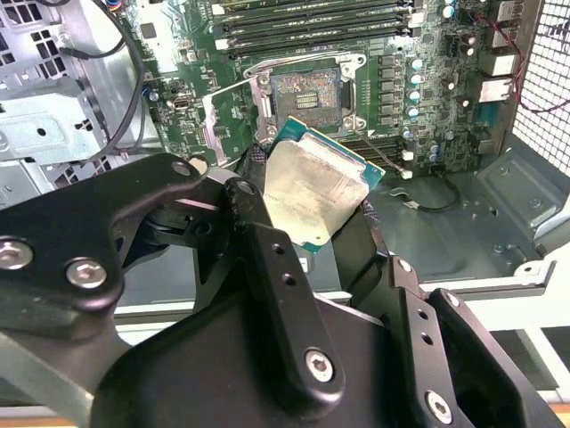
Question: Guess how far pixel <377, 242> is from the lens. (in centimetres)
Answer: 13.0

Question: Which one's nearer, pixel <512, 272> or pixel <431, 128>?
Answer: pixel <512, 272>

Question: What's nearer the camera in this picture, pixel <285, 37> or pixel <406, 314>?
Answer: pixel <406, 314>

